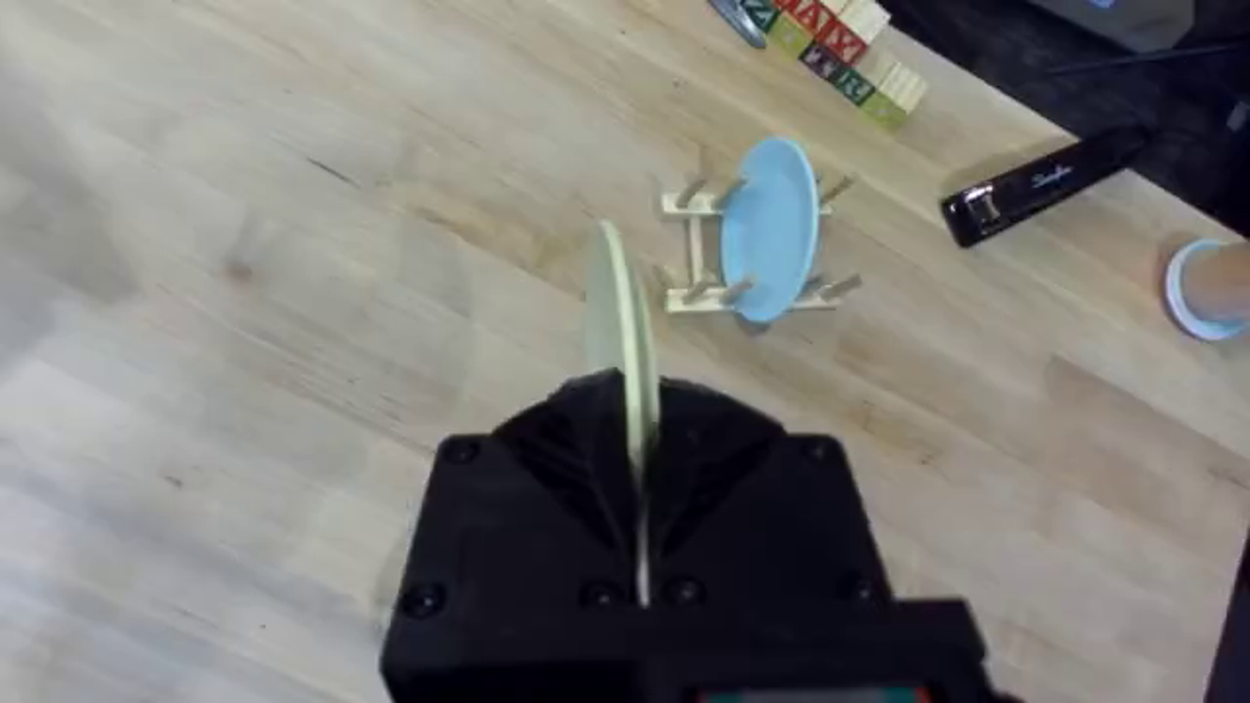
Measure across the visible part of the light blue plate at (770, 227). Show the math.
Actual size ≈ 11.1 cm
Edges: (757, 320), (783, 139)
Size in the image = √((783 - 757)² + (320 - 139)²) = 183 px
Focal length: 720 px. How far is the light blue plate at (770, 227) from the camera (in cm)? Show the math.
Depth = focal length · actual size / size in the image = 720 · 11.1 / 183 = 43.7 cm
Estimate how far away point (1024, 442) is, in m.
0.536
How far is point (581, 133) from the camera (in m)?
0.501
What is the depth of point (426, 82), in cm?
48.4
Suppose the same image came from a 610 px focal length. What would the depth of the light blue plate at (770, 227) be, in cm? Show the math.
Depth = focal length · actual size / size in the image = 610 · 11.1 / 183 = 37.0 cm
